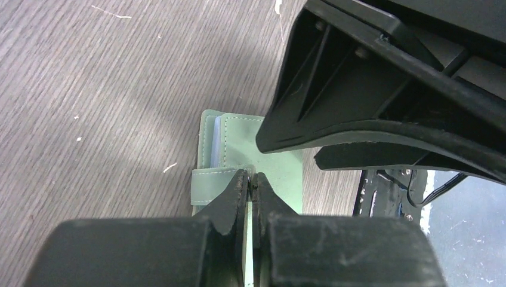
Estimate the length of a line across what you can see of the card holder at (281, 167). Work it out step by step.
Actual size ≈ 7.2 cm
Opposite edges: (198, 162), (302, 162)
Apparent size = 302 - 198 = 104 px
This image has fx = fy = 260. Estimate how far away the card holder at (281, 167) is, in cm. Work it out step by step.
Distance = focal length · actual size / apparent size = 260 · 7.2 / 104 = 18.0 cm
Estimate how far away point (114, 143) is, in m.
0.146
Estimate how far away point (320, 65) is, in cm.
11.0
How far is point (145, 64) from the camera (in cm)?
15.8
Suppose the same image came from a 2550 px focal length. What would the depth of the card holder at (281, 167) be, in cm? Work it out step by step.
Distance = focal length · actual size / apparent size = 2550 · 7.2 / 104 = 176.5 cm
